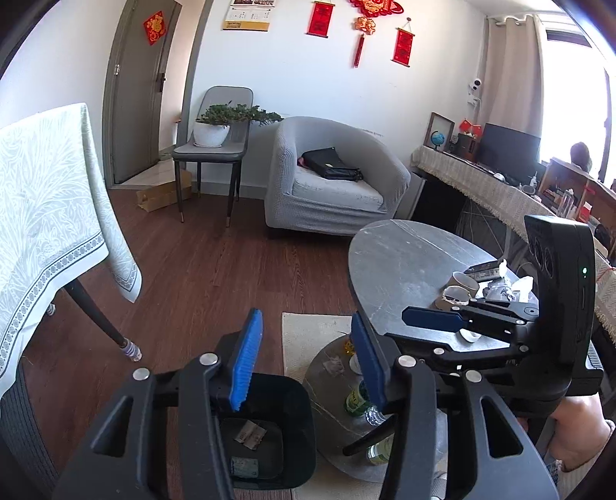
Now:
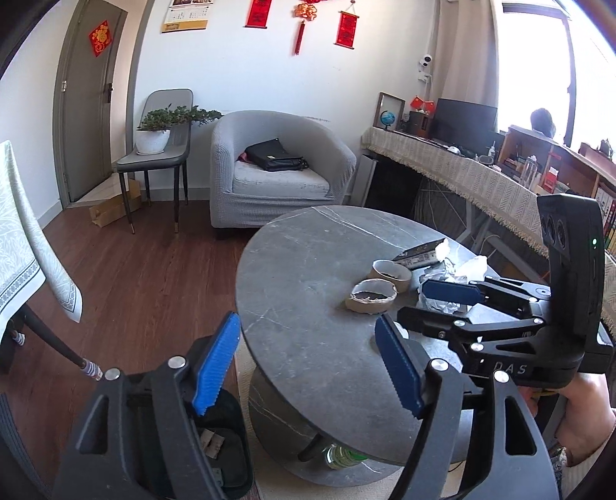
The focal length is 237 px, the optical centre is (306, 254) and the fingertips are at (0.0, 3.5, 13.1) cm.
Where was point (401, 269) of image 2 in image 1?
[471, 281]
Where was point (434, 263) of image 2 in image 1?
[496, 278]
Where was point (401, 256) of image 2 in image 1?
[470, 271]
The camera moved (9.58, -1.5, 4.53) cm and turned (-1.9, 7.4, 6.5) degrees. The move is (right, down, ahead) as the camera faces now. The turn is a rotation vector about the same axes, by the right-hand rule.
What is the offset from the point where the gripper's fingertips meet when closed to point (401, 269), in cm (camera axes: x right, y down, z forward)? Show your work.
In image 1: (471, 281)
Lens distortion: too large to triangulate
Depth ~ 29.4 cm
Right of the camera ~ 12.6 cm
Down from the camera ~ 2.0 cm
Offset = (right, down, depth) - fingertips = (12.6, 2.0, 29.4) - (0.0, 3.5, 13.1) = (12.6, -1.5, 16.3) cm
If I closed now, would that point be between the fingertips? no
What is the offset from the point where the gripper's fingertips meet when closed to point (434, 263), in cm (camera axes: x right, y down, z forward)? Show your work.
In image 1: (496, 278)
Lens distortion: too large to triangulate
Depth ~ 26.2 cm
Right of the camera ~ 15.8 cm
Down from the camera ~ 1.1 cm
Offset = (right, down, depth) - fingertips = (15.8, 1.1, 26.2) - (0.0, 3.5, 13.1) = (15.8, -2.4, 13.1) cm
If I closed now, would that point be between the fingertips? no
